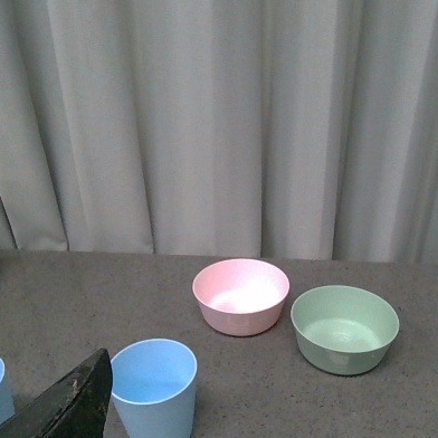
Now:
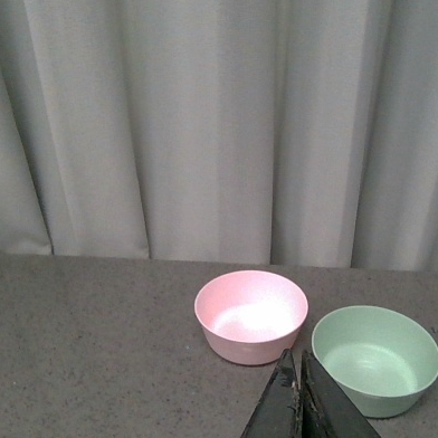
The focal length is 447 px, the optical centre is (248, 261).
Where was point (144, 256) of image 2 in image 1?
[149, 251]
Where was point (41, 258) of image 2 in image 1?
[59, 253]
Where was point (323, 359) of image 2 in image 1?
[302, 329]
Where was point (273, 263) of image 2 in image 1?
[263, 256]
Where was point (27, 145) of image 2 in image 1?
[48, 154]
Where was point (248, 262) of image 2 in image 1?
[241, 255]
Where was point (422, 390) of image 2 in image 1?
[383, 348]
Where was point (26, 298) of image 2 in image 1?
[46, 286]
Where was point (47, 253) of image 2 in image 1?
[63, 249]
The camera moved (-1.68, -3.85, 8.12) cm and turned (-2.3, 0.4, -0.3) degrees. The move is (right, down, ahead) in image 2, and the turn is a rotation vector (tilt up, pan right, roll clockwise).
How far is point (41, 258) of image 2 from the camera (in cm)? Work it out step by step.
In image 1: (59, 253)
Lens distortion: small
Corrected for the turn = (59, 253) rotated by (2.3, -0.4, 0.3) degrees = (55, 234)
Parallax in y = 234 − 258 = -24 px
Pixels from centre = 234 − 261 = -27 px
Depth = (focal length × move down − pixels from centre × move ahead) / parallax = (447 × (-3.85) − (-27) × 8.12) / (-24) = (-1720.95 − (-219.24)) / (-24) = -1501.71 / (-24) = 62.6 cm
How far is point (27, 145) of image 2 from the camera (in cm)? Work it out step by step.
In image 1: (48, 154)
Lens distortion: small
Corrected for the turn = (48, 154) rotated by (2.3, -0.4, 0.3) degrees = (43, 133)
Parallax in x = 43 − 27 = 16 px
Pixels from centre = 43 − 248 = -205 px
Depth = (focal length × move right − pixels from centre × move ahead) / parallax = (447 × (-1.68) − (-205) × 8.12) / 16 = (-750.96 − (-1664.6)) / 16 = 913.64 / 16 = 57.1 cm
